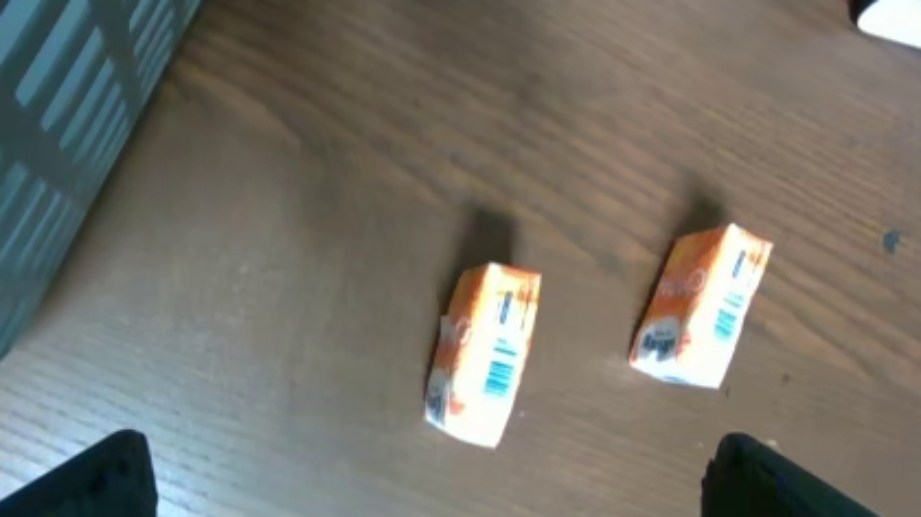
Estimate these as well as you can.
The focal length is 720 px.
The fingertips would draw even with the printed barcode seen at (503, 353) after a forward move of 17.3 centimeters.
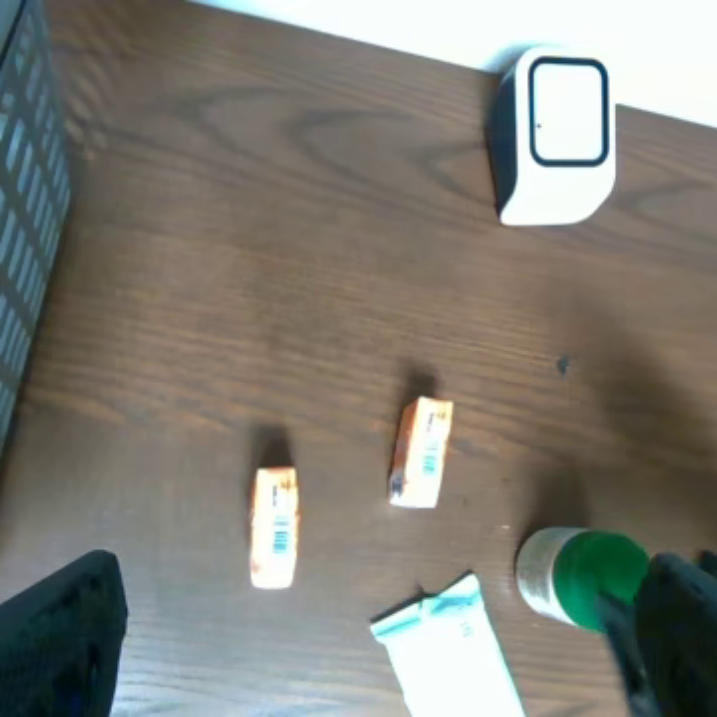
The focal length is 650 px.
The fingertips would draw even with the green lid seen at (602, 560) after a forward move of 24.4 centimeters.
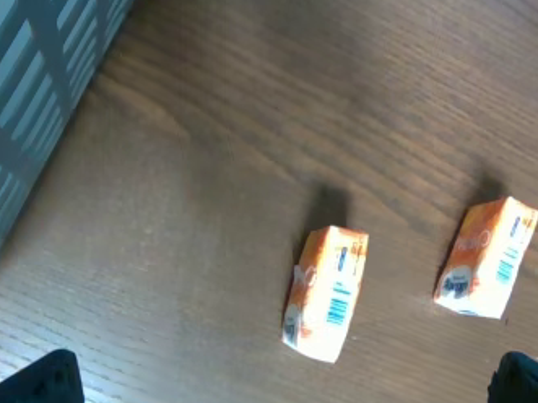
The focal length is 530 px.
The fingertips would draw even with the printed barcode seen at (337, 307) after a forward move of 16.8 centimeters.
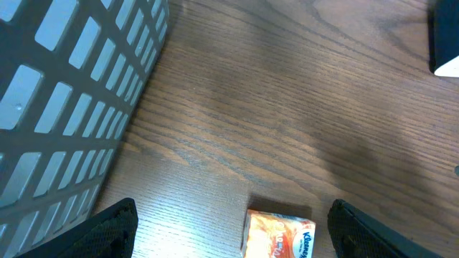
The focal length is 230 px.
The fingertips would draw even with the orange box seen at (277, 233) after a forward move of 10.1 centimeters.
